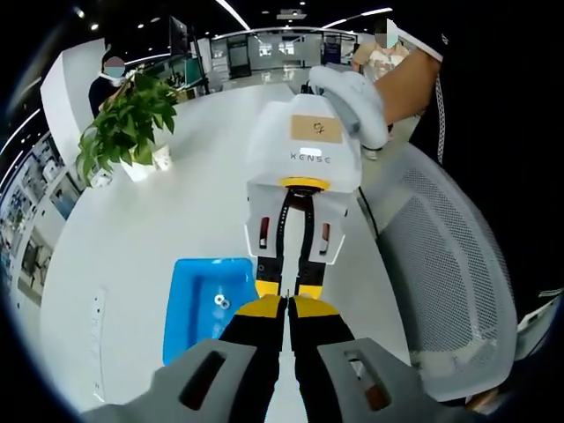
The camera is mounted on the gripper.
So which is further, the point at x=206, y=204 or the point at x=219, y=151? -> the point at x=219, y=151
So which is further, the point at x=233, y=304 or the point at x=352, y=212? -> the point at x=352, y=212
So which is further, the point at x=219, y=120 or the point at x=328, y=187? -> the point at x=219, y=120
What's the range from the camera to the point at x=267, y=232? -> 15.3 centimetres
